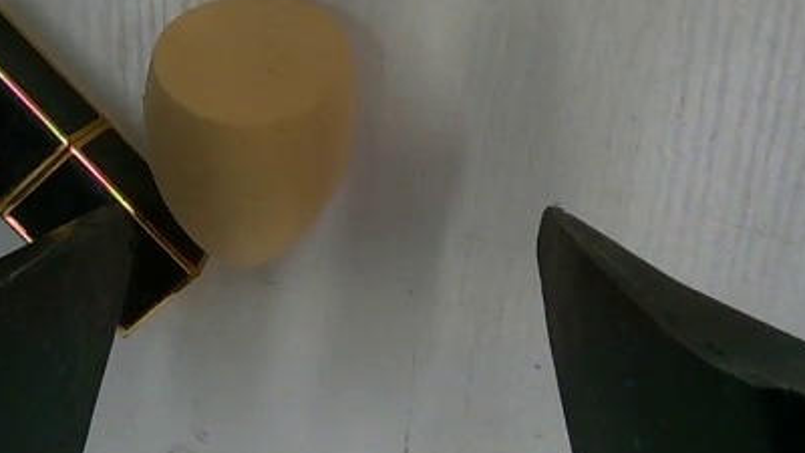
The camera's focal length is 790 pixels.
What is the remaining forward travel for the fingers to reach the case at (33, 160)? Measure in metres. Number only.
0.014
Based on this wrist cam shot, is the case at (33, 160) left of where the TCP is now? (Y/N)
Y
